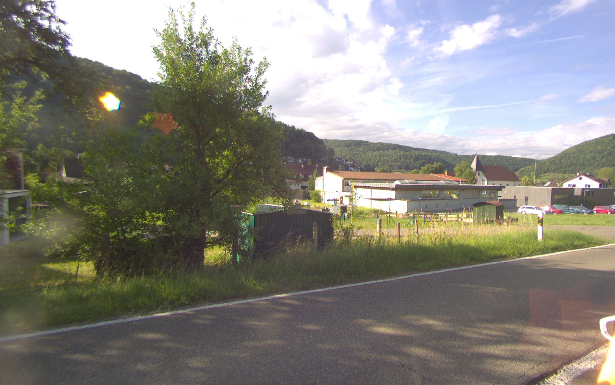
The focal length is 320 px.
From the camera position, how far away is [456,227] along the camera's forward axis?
1097 centimetres

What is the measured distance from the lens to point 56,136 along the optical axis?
17.3 ft

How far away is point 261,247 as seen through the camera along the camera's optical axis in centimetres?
868

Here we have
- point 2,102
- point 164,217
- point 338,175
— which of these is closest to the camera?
point 164,217

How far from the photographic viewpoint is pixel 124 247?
6.36 m

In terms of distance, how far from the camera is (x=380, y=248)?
689cm

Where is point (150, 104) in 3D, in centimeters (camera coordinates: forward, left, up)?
(556, 281, 153)

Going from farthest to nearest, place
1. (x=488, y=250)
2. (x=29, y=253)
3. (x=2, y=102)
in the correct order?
(x=29, y=253) → (x=2, y=102) → (x=488, y=250)

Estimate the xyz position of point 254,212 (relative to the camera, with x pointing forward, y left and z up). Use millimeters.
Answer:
(8476, 1492, -468)

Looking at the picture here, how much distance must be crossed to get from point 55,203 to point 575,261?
36.2 ft

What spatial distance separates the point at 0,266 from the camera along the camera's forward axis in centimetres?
1033

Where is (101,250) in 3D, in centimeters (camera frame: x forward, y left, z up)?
(595, 394, -100)

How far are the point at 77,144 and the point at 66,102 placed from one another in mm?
2444

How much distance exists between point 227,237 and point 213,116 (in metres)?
2.58

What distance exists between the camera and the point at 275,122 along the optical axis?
7284 millimetres

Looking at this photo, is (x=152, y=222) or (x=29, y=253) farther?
(x=29, y=253)

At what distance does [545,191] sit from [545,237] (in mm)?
85833

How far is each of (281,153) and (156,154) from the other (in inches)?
119

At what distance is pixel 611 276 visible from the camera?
5.99 m

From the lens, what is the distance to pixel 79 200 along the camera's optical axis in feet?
20.5

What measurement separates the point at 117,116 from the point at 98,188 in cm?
150

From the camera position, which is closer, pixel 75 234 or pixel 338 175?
pixel 75 234

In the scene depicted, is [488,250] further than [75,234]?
Yes
